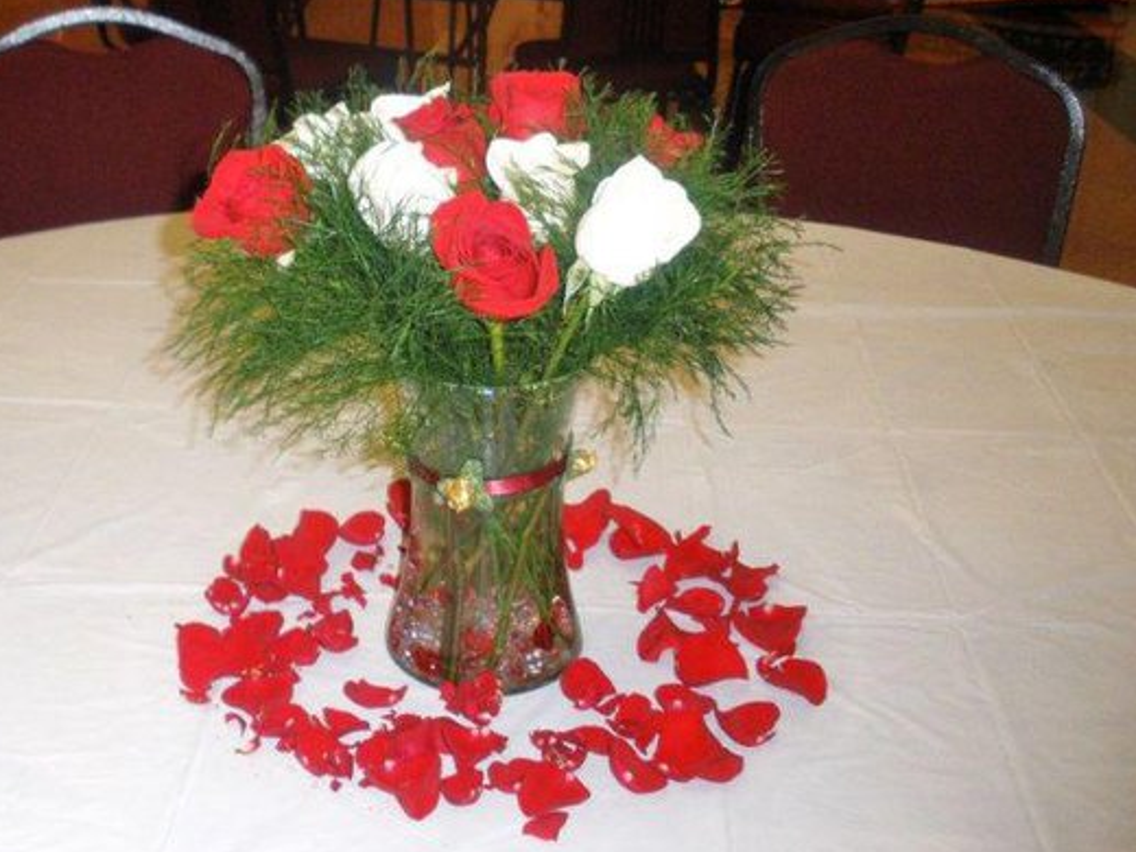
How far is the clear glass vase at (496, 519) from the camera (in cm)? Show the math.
Edge pixels: (498, 387), (506, 694)
Physical span ≈ 21.1 cm
Span in the image = √((506 - 498)² + (694 - 387)²) = 307 px
Focal length ≈ 1570 px
Depth = focal length · physical span / span in the image = 1570 · 21.1 / 307 = 107.9 cm
